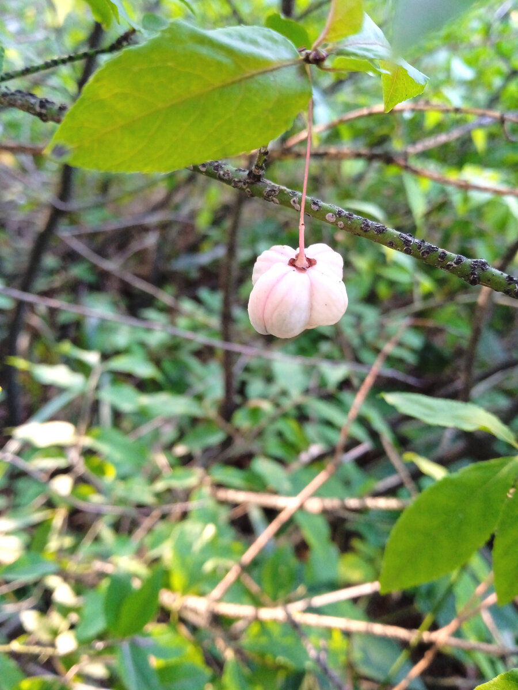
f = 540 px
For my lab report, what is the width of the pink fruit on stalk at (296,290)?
The breadth of the pink fruit on stalk at (296,290) is about 0.012 m.
